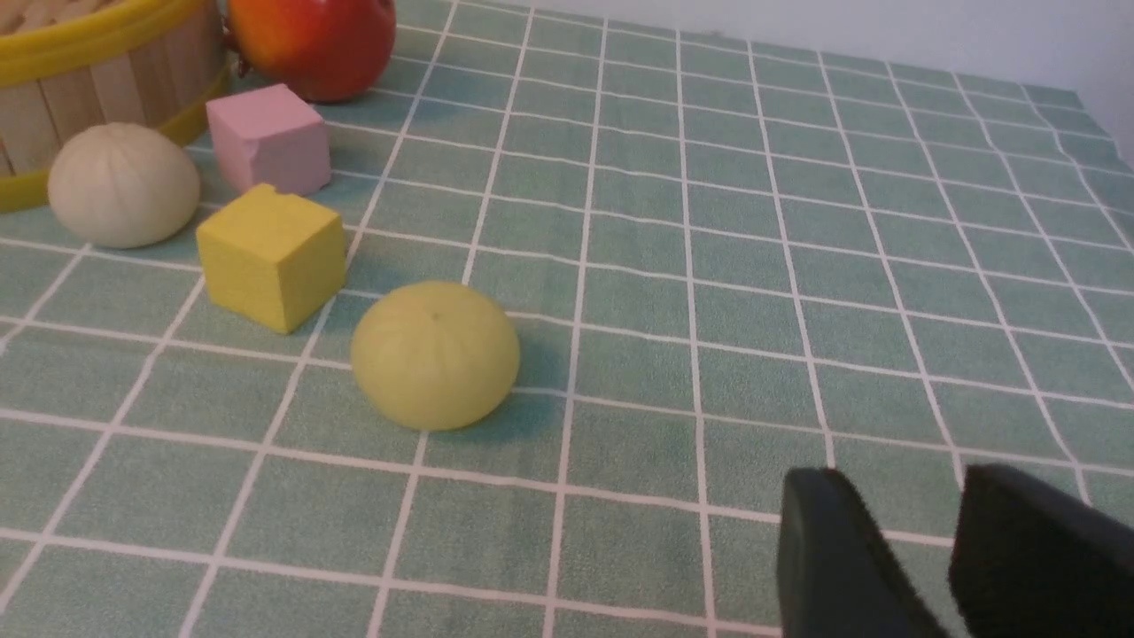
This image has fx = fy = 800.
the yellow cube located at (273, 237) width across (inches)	2.1
